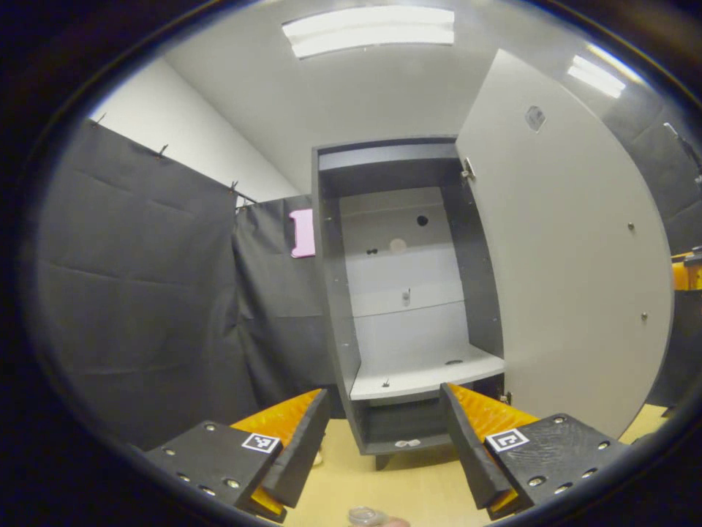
Prompt: Is it the spot at pixel (316,218) or the spot at pixel (461,276) that's closer to the camera?
Response: the spot at pixel (316,218)

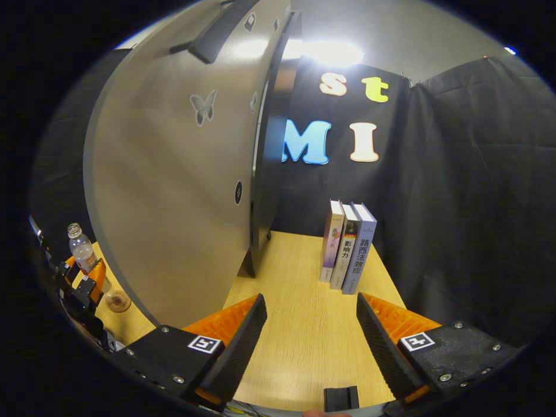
Prompt: Is it the wooden table seen at (309,302) or the door seen at (167,190) that's closer to the camera?
Response: the door

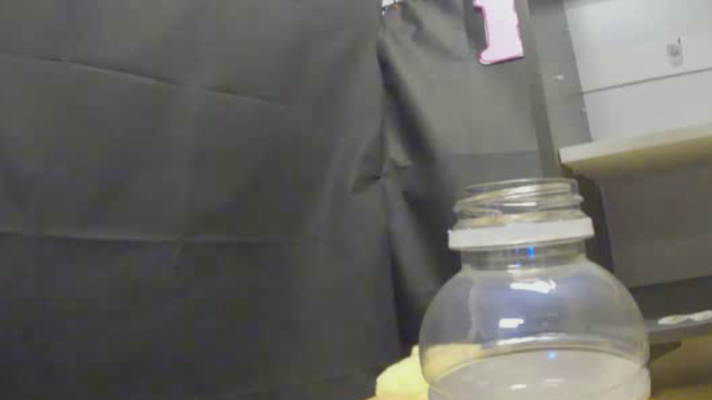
Prompt: Is it the spot at pixel (584,376) or the dark cabinet seen at (711,99) that's closer to the camera?
Response: the spot at pixel (584,376)

